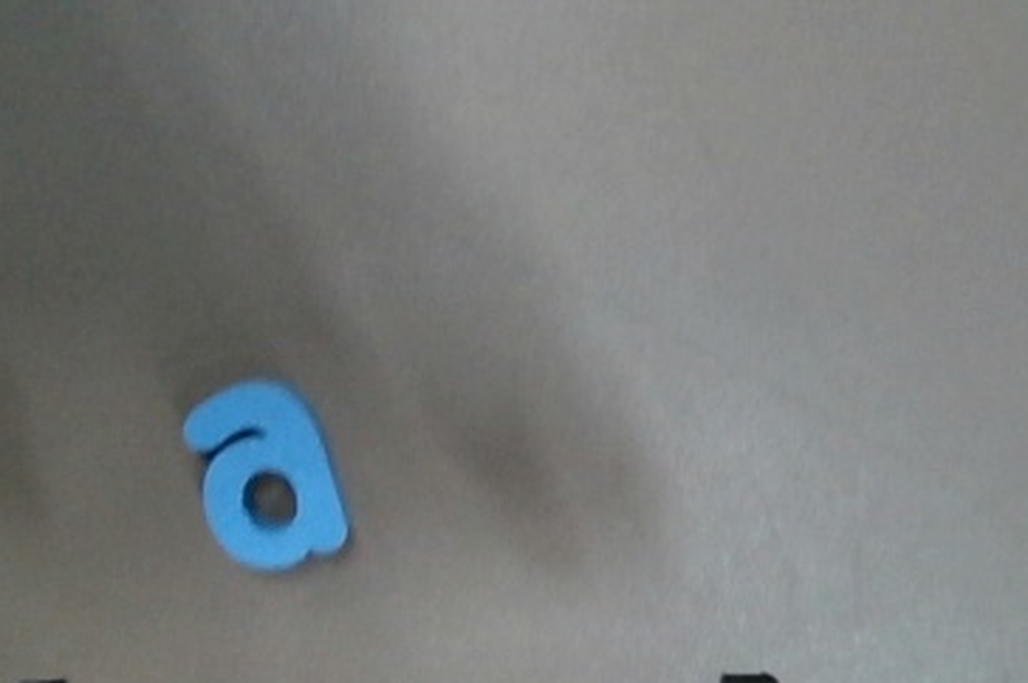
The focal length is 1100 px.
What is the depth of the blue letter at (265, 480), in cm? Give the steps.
Actual size ≈ 3.4 cm
Endpoints: (234, 385), (294, 565)
Apparent size = √((294 - 234)² + (565 - 385)²) = 190 px
Distance = focal length × actual size / apparent size = 1100 × 3.4 / 190 = 19.7 cm
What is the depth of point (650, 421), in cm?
20.4
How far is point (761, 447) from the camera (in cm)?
20.5
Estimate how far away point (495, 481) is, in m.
0.20
